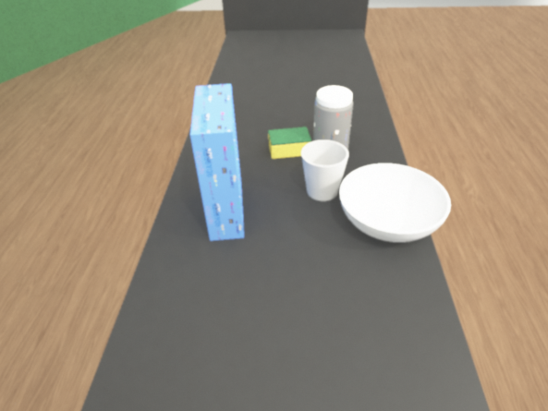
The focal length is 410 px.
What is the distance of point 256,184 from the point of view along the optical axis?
0.833m

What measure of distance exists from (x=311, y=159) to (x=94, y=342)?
1299mm

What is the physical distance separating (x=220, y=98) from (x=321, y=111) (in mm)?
247

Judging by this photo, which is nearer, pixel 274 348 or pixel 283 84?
pixel 274 348

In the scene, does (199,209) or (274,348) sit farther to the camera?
(199,209)

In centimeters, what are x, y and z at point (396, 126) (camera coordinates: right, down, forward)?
(83.1, -53.8, 276.6)

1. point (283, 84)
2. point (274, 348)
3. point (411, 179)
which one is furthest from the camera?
point (283, 84)

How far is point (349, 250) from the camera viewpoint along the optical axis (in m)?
0.692

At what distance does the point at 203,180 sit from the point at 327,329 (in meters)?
0.286

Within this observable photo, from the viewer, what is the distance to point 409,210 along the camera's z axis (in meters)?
0.755

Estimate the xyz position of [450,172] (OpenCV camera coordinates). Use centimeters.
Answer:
(102.2, -19.3, 237.1)

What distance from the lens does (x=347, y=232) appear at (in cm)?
72.5

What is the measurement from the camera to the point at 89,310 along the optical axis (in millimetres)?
1729

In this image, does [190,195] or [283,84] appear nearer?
[190,195]

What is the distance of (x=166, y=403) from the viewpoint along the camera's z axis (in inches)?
20.17

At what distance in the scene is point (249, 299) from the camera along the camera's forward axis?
624 mm

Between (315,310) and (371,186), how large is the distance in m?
0.288

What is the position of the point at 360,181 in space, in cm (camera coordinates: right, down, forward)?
(16.4, -4.6, 77.4)

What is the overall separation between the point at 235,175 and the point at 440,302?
36.2 centimetres

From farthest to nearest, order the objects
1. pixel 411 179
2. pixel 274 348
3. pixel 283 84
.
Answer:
pixel 283 84 → pixel 411 179 → pixel 274 348

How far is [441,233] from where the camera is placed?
79.18 inches

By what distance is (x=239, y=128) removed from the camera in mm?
996

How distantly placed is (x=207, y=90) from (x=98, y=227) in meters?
1.663
